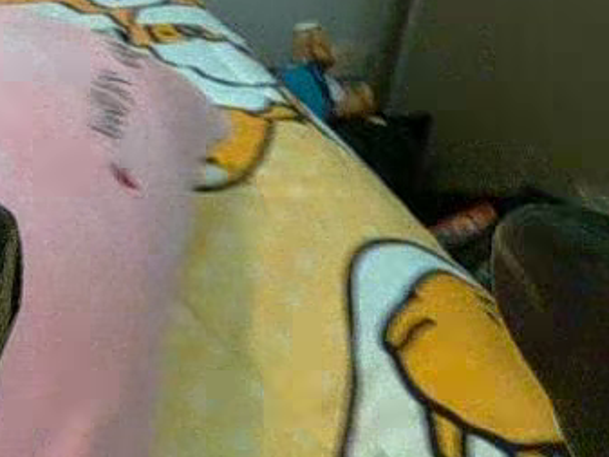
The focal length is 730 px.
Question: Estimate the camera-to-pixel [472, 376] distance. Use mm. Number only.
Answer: 348

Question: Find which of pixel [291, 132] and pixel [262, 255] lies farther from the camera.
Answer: pixel [291, 132]

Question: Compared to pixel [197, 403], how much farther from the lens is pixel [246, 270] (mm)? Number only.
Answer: 72

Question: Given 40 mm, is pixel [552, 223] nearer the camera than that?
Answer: No.

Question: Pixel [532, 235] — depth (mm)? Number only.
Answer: 99

